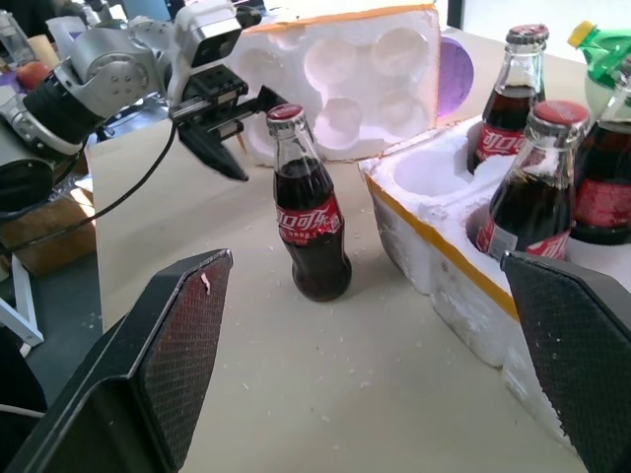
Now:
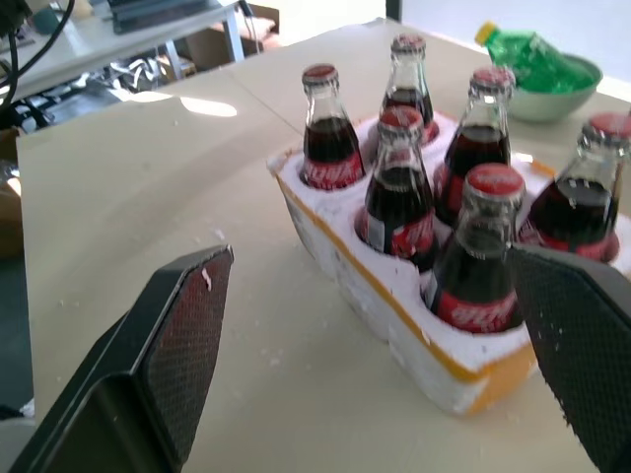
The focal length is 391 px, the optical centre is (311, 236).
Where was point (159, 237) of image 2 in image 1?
[231, 244]
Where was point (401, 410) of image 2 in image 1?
[523, 450]
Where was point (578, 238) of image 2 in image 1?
out of view
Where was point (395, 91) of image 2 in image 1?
[505, 87]
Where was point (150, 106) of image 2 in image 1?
hidden
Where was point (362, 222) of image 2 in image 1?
[479, 231]
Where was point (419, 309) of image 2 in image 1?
hidden
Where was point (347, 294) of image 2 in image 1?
[447, 311]
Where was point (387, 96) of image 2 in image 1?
[496, 92]
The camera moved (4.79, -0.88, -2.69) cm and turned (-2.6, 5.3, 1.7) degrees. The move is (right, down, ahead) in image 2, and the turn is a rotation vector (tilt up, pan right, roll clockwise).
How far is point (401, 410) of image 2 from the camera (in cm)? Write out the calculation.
In image 1: (523, 450)
Lens distortion: small
Corrected for the turn = (523, 450) rotated by (2.6, -5.3, -1.7) degrees = (480, 413)
Parallax in x = 480 - 401 = 79 px
Pixels from centre = 480 - 311 = 169 px
Depth = (focal length * move right - pixels from centre * move ahead) / parallax = (391 * 4.79 - 169 * (-2.69)) / 79 = (1872.89 - (-454.61)) / 79 = 2327.5 / 79 = 29.5 cm
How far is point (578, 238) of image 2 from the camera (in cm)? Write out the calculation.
In image 1: out of view, so can't triangulate
Depth by eye ~ 23.5 cm
